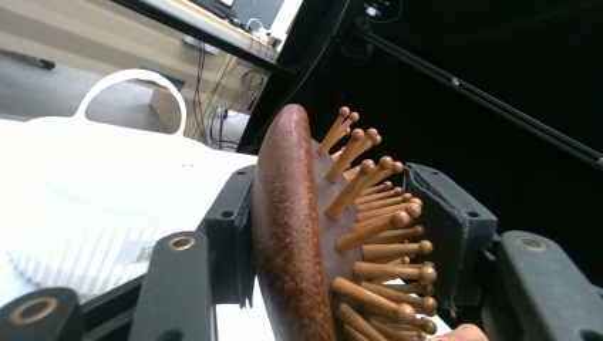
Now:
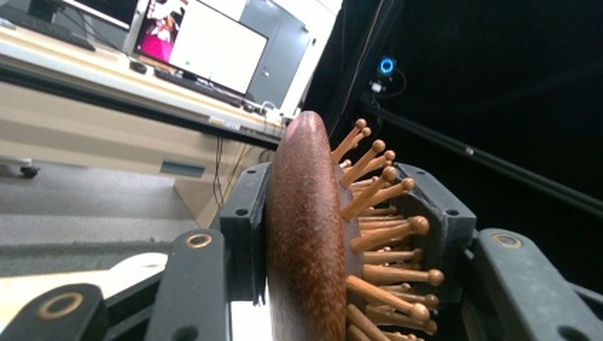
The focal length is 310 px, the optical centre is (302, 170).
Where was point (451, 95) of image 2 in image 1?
[446, 25]
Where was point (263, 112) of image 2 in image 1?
[249, 30]
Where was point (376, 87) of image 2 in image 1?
[370, 11]
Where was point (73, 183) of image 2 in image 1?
[37, 86]
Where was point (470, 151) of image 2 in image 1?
[455, 81]
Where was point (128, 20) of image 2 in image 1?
out of view
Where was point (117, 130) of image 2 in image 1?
[87, 24]
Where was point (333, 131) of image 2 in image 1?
[322, 54]
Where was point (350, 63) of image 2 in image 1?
out of view
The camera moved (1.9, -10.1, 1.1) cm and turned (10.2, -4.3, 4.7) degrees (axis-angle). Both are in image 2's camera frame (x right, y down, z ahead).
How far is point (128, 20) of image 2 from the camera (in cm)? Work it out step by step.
Match in image 1: out of view, so can't triangulate
Estimated depth ≈ 142.0 cm
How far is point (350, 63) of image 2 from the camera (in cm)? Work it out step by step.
Match in image 1: out of view, so can't triangulate
Estimated depth ≈ 140.7 cm
